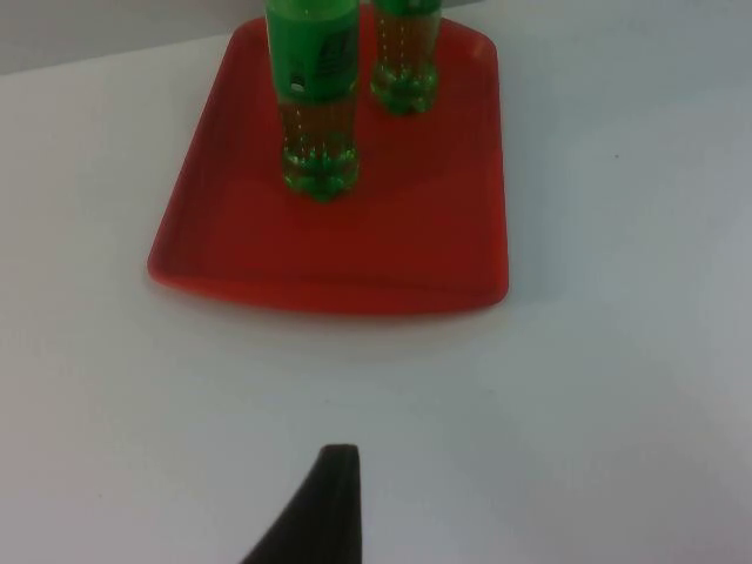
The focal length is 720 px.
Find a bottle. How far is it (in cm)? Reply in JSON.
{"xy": [311, 32], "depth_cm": 45.0}
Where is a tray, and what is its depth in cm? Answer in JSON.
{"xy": [414, 243], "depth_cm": 54.1}
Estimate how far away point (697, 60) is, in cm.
72.2
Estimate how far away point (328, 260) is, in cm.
52.7
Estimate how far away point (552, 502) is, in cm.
41.5
